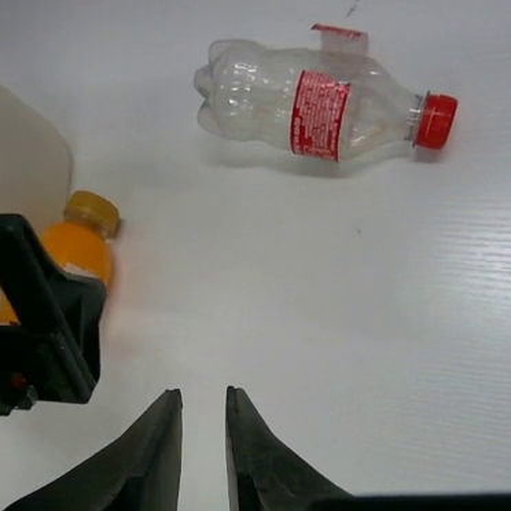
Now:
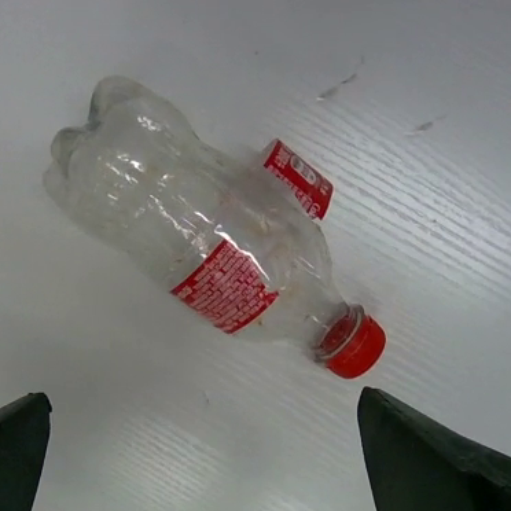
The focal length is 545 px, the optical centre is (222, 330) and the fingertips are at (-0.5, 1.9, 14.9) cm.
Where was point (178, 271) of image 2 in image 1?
[286, 110]
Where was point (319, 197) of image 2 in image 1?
[353, 32]
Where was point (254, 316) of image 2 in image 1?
[343, 108]
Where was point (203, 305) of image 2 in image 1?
[311, 126]
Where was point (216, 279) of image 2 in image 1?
[308, 97]
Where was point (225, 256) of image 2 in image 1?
[307, 79]
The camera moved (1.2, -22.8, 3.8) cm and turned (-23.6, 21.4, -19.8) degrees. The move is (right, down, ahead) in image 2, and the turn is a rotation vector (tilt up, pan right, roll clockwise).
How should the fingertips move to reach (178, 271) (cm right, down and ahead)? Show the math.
Same point in image 1: (286, 110)
Lens distortion: small
Without the rotation = (286, 110) rotated by (23.6, -21.4, 19.8) degrees = (210, -210)
Parallax in y = -210 - 271 = -481 px
Pixels from centre = -210 - 330 = -540 px
Depth = (focal length · move down - pixels from centre · move ahead) / parallax = (545 · (-22.8) - (-540) · 3.8) / (-481) = (-12426 - (-2052)) / (-481) = -10374 / (-481) = 21.6 cm
Right of the camera = (x - centre x) · depth / focal length = (178 - 222) · 21.6 / 545 = -1.7 cm
Down from the camera = (y - centre y) · depth / focal length = (271 - 330) · 21.6 / 545 = -2.3 cm
Offset = (right, down, depth) - fingertips = (-1.7, -2.3, 21.6) - (-0.5, 1.9, 14.9) = (-1.2, -4.2, 6.7) cm
Between the fingers? no
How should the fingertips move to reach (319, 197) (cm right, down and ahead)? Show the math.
Same point in image 1: (353, 32)
Lens distortion: small
Without the rotation = (353, 32) rotated by (23.6, -21.4, 19.8) degrees = (326, -272)
Parallax in y = -272 - 197 = -469 px
Pixels from centre = -272 - 330 = -602 px
Depth = (focal length · move down - pixels from centre · move ahead) / parallax = (545 · (-22.8) - (-602) · 3.8) / (-469) = (-12426 - (-2287.6)) / (-469) = -10138.4 / (-469) = 21.6 cm
Right of the camera = (x - centre x) · depth / focal length = (319 - 222) · 21.6 / 545 = 3.8 cm
Down from the camera = (y - centre y) · depth / focal length = (197 - 330) · 21.6 / 545 = -5.3 cm
Offset = (right, down, depth) - fingertips = (3.8, -5.3, 21.6) - (-0.5, 1.9, 14.9) = (4.3, -7.2, 6.7) cm
Between the fingers? no
